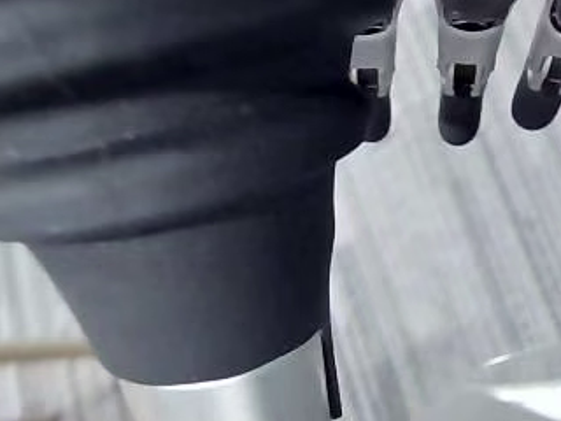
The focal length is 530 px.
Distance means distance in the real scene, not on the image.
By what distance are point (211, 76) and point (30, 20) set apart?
1.4 cm

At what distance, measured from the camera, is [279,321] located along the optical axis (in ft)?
0.206

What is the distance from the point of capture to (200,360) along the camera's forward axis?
0.062 m

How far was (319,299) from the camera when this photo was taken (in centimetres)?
6.8

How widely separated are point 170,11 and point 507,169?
0.626m

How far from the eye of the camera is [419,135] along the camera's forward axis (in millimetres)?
685

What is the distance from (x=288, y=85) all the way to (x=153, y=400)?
0.042m

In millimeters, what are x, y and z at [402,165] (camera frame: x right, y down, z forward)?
(162, -59, 693)

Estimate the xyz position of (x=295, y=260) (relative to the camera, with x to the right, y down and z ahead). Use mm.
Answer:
(2, 6, 61)

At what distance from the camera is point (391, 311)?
2.187ft

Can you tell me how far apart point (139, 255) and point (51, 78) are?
0.018 metres

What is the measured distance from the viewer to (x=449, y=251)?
63.2 cm

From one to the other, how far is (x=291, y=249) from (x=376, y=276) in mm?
646

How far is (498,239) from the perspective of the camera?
23.51 inches

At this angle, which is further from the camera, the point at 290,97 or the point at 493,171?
the point at 493,171

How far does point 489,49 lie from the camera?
133 mm

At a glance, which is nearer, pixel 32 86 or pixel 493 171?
pixel 32 86

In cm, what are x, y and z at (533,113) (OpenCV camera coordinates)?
(7.6, -3.0, 15.4)

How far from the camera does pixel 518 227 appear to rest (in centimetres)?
58.6

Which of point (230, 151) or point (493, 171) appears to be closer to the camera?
point (230, 151)
